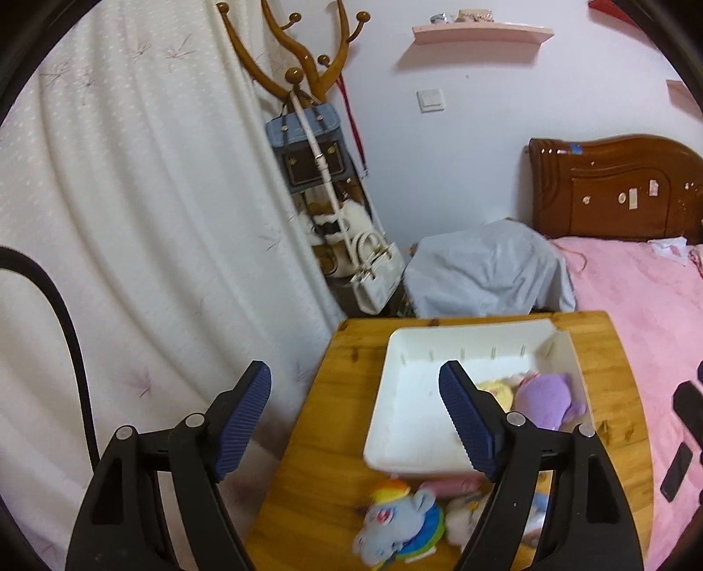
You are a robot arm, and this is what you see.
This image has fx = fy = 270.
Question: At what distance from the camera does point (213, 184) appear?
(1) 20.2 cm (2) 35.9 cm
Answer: 2

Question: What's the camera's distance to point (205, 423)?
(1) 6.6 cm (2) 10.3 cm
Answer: 1

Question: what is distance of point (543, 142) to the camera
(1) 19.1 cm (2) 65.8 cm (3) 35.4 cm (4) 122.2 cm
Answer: 2

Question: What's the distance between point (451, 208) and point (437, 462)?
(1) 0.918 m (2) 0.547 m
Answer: 1

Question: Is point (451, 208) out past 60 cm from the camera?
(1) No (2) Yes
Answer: 2

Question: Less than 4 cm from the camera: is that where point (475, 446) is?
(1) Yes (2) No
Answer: 2

